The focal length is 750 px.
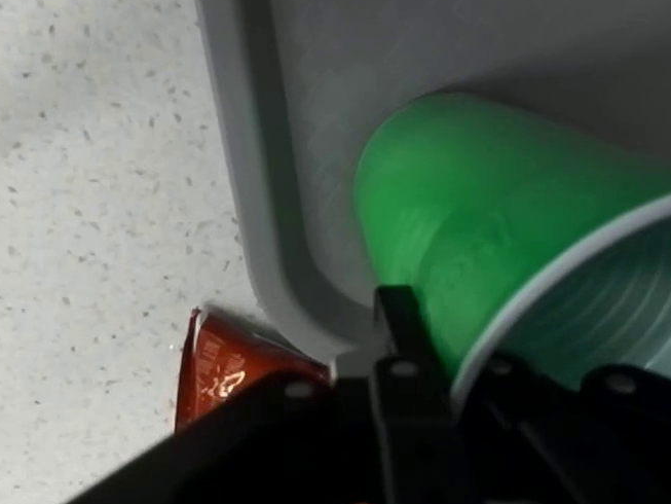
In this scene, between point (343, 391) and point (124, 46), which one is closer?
point (343, 391)

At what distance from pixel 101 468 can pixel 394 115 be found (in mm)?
174

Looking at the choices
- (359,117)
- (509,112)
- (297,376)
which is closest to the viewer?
(297,376)

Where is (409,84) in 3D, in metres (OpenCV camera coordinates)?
(0.022, -0.050, 0.227)

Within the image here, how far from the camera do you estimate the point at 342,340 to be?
0.253 meters

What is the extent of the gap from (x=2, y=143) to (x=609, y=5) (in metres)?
0.184

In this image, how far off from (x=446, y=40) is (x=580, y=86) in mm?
45

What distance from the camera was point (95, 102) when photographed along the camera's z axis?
0.218 metres

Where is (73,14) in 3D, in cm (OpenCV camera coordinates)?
(-7.4, -6.7, 20.6)

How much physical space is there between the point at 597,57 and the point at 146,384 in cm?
18.5

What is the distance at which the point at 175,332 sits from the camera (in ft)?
0.852

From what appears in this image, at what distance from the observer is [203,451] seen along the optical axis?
103mm

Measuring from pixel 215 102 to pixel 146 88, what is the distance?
1.03 inches

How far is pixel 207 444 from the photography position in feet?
0.344

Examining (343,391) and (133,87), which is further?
(133,87)

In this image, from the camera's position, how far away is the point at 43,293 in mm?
245

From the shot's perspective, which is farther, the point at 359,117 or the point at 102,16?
the point at 359,117

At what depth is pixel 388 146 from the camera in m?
0.214

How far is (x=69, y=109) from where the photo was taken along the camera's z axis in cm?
21.8

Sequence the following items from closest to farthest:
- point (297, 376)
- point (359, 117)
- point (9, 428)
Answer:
point (297, 376), point (359, 117), point (9, 428)

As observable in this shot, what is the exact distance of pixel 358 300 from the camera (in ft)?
0.856

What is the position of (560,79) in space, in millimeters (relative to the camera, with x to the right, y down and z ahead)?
(68, -52, 234)

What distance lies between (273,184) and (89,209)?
61 millimetres
